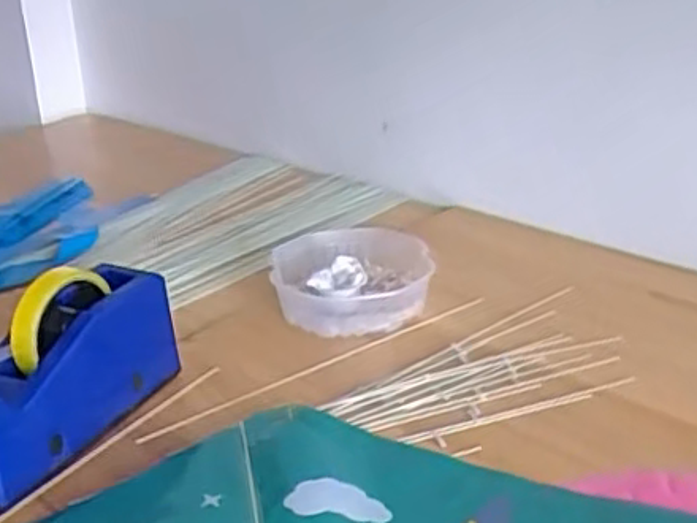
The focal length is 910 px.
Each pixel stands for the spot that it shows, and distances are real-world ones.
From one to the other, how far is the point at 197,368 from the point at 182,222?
37.0 cm

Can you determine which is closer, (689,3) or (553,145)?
(689,3)

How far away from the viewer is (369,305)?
2.708ft

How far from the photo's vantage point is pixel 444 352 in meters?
0.785

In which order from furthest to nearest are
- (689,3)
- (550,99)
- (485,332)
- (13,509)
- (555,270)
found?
1. (550,99)
2. (689,3)
3. (555,270)
4. (485,332)
5. (13,509)

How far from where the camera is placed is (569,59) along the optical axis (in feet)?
3.471

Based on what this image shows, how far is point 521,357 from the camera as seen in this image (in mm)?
778

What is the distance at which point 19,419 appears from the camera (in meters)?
0.631

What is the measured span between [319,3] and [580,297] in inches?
16.32

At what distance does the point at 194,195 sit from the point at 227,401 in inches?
19.71

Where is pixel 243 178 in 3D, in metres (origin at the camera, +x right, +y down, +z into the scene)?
(-0.141, -0.112, 1.226)

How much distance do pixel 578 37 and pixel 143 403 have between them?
2.083ft

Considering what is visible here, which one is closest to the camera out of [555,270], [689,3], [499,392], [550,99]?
[499,392]

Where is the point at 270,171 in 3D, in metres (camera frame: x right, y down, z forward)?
(-0.106, -0.121, 1.237)

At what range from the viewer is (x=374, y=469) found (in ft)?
2.095

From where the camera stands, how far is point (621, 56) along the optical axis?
1057 mm

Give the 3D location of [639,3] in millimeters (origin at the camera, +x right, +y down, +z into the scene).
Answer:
(323, -286, 1004)

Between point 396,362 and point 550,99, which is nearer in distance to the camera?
point 396,362

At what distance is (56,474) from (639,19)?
2.555 ft

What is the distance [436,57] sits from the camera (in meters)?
1.044

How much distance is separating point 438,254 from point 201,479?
0.398 meters

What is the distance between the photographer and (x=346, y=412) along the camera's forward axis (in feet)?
2.328
